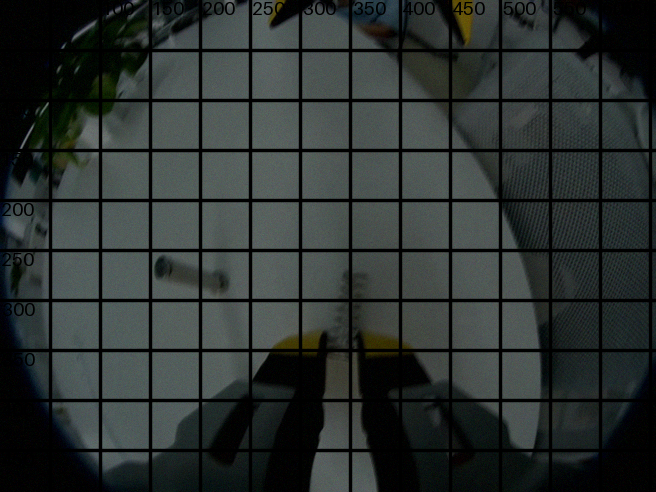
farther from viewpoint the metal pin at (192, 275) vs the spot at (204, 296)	the spot at (204, 296)
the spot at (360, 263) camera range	134 millimetres
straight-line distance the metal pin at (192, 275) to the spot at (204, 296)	42 millimetres
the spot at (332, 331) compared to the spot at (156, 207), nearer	the spot at (332, 331)
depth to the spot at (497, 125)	139 millimetres
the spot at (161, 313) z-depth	125 millimetres
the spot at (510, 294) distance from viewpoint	123 millimetres
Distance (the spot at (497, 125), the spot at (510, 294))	149 millimetres
